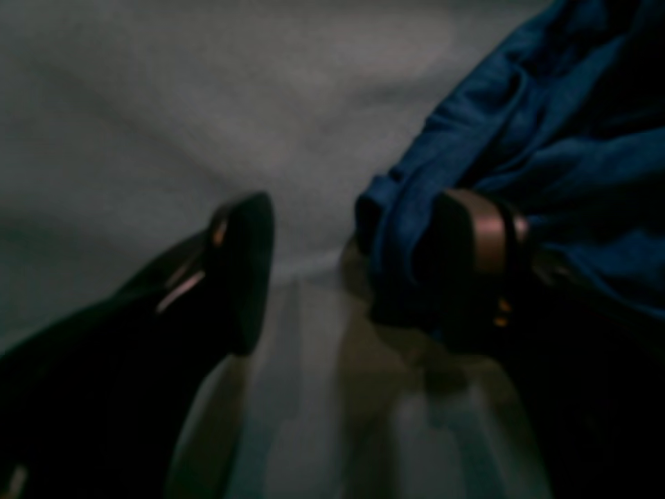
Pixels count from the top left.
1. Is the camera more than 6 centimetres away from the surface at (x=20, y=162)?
yes
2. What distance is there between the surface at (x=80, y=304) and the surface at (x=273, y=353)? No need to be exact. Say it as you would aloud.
seven centimetres
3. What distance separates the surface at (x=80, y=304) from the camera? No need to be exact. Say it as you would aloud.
thirteen centimetres
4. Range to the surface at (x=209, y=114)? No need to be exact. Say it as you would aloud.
fifteen centimetres
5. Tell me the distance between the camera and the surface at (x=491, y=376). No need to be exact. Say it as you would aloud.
sixteen centimetres
